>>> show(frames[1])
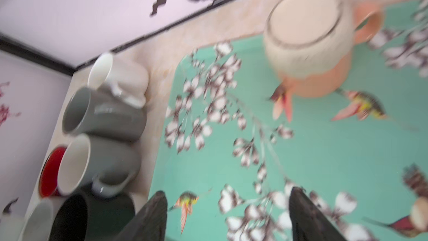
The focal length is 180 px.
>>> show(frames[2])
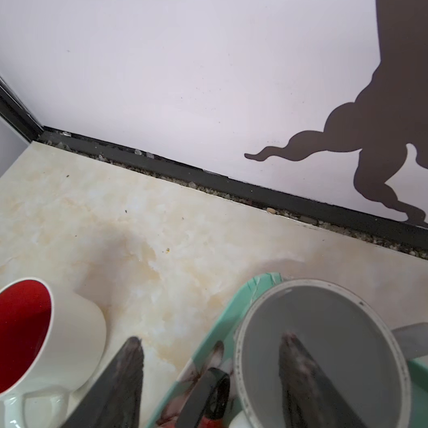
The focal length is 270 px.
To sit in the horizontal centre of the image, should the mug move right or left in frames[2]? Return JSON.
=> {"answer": "right"}
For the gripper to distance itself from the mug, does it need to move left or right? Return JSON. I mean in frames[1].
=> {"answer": "right"}
